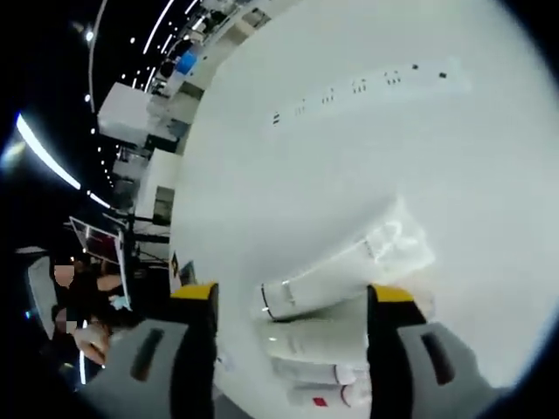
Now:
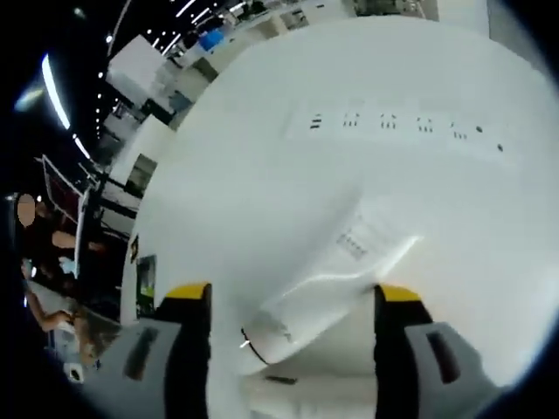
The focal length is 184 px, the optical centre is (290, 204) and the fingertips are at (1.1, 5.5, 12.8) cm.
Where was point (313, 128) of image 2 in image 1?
[293, 118]
